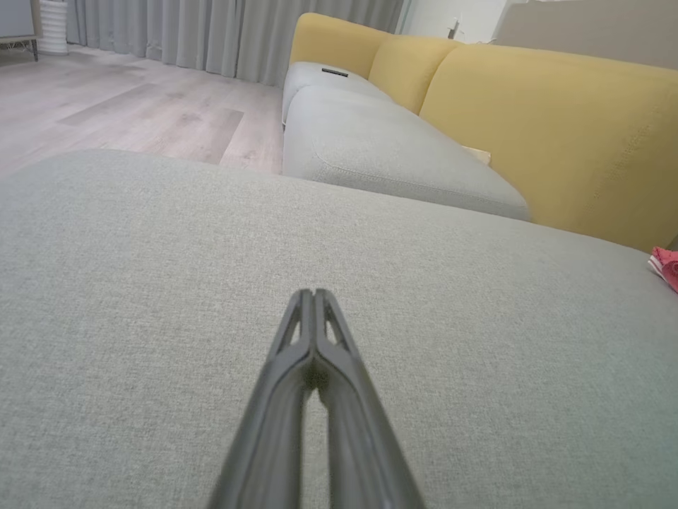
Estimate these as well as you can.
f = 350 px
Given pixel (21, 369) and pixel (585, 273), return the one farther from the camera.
Pixel (585, 273) is deeper.
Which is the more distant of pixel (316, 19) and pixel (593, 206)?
Probably pixel (316, 19).
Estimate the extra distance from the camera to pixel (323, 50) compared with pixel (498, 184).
That's about 1784 mm.
